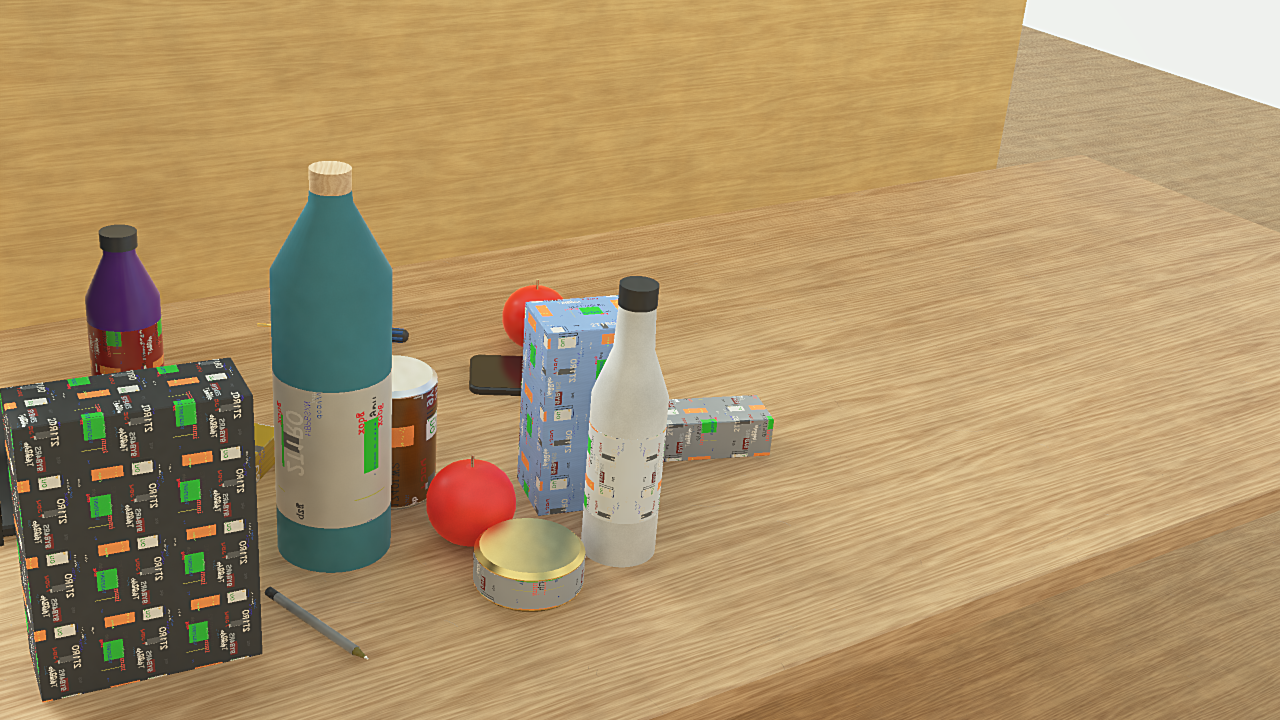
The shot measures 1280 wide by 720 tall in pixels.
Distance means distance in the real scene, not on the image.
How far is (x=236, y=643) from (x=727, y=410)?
0.507 meters

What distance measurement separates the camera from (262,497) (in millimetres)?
1270

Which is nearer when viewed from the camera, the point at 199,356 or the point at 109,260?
the point at 109,260

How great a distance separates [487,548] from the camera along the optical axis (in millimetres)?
1163

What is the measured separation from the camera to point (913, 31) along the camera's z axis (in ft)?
7.455

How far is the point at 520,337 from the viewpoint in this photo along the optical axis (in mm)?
1538

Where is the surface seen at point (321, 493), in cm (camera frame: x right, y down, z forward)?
(-23.8, 10.0, 114.9)

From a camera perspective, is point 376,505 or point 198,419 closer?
point 198,419

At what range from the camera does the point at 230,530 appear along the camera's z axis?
1.028 meters

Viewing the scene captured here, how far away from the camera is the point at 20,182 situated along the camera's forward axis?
1638 mm

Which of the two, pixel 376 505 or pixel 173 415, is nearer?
pixel 173 415

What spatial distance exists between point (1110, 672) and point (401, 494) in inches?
57.84

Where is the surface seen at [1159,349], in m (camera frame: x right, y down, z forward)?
(0.570, -0.012, 1.686)

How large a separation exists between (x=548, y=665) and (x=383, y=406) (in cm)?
22.8

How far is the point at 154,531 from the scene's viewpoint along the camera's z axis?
1.002 meters

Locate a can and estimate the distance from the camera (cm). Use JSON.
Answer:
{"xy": [528, 564], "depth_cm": 114.7}

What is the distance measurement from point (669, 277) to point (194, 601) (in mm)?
842

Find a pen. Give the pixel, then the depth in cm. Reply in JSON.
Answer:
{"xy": [315, 622], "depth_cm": 111.0}

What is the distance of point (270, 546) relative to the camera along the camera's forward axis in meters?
1.206
